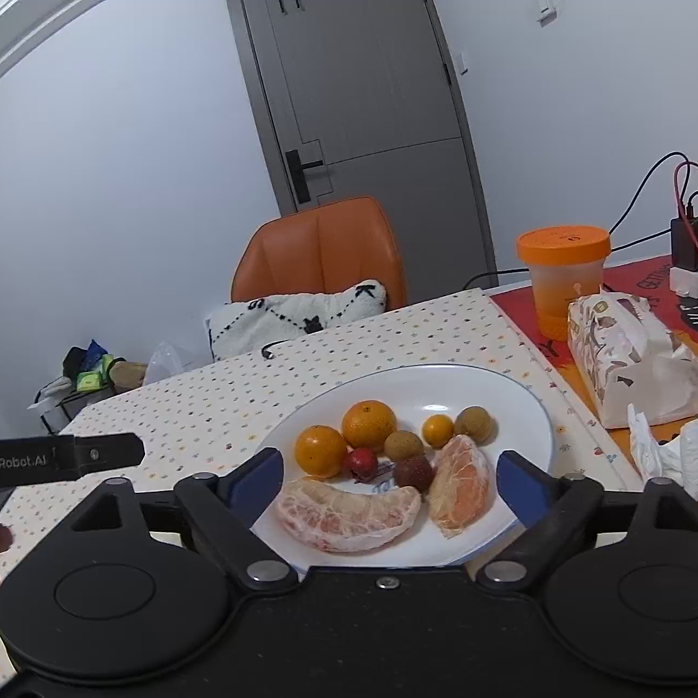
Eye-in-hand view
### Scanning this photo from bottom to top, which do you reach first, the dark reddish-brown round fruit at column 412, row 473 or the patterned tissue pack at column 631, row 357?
the dark reddish-brown round fruit

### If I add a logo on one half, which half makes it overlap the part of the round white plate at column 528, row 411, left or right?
right

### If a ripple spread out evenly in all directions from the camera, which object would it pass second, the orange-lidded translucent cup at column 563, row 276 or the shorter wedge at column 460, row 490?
the orange-lidded translucent cup

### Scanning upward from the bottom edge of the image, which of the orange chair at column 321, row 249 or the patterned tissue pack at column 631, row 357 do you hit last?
the orange chair

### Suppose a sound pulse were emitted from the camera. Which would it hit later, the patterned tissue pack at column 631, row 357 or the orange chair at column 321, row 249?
the orange chair

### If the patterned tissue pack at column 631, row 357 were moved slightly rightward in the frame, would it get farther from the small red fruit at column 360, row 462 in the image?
yes

